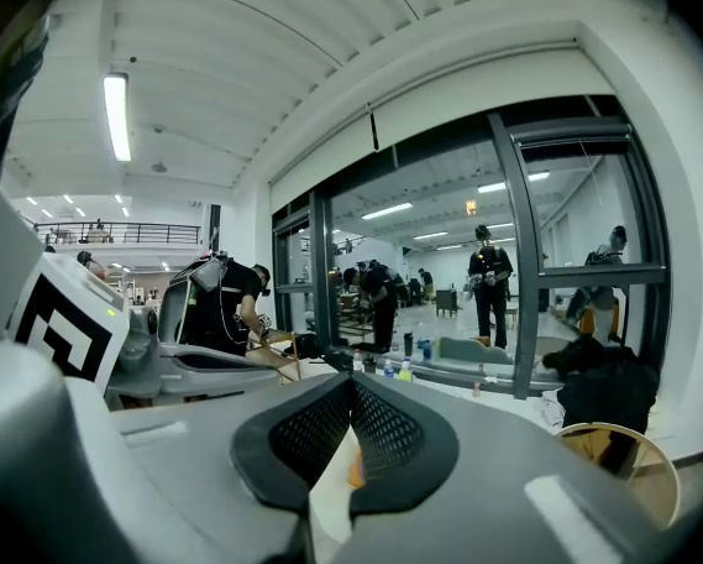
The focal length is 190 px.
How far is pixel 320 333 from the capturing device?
182.9cm

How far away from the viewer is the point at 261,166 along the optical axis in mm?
2134

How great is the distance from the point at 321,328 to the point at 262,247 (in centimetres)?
140.3

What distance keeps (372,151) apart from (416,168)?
199.3 cm

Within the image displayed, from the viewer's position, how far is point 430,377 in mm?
1127

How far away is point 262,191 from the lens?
2.363 m

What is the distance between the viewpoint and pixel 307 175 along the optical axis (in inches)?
73.16

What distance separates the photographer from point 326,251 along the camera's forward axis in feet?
6.316

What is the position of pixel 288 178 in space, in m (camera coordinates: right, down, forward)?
(-0.785, -1.292, 2.120)

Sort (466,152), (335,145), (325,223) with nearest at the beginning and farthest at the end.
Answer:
(335,145) → (325,223) → (466,152)

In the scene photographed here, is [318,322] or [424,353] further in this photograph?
[318,322]

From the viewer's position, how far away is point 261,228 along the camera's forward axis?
7.766 feet

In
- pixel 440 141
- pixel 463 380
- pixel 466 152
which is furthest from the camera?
pixel 466 152

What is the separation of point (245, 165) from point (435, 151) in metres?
2.601

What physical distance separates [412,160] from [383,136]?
0.332 m

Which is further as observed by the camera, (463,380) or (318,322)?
(318,322)

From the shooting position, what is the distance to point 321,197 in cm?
190.9

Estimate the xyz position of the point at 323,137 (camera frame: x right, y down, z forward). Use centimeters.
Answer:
(-29.1, -147.1, 164.2)

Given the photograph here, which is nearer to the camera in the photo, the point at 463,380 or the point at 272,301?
the point at 463,380

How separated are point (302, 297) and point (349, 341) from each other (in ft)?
3.216

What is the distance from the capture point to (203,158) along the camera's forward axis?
77.26 inches

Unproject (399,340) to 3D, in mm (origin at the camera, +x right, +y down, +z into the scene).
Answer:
(463, 563, 1713)

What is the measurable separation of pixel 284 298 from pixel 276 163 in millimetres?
1774
